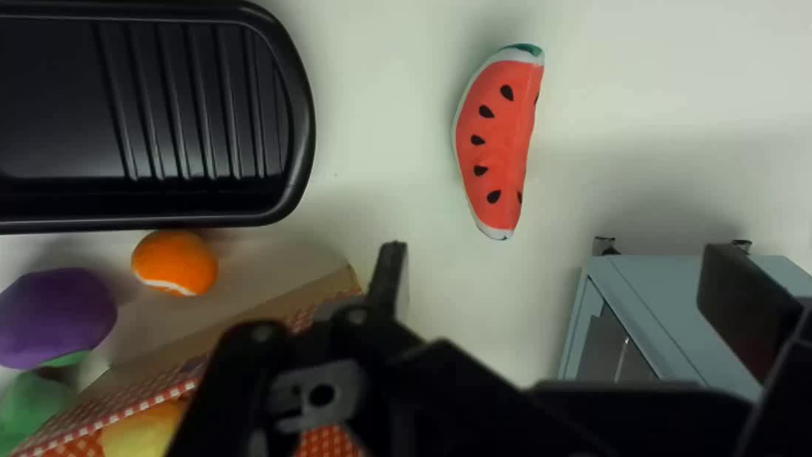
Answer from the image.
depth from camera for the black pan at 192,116 37.3 cm
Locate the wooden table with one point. not in view
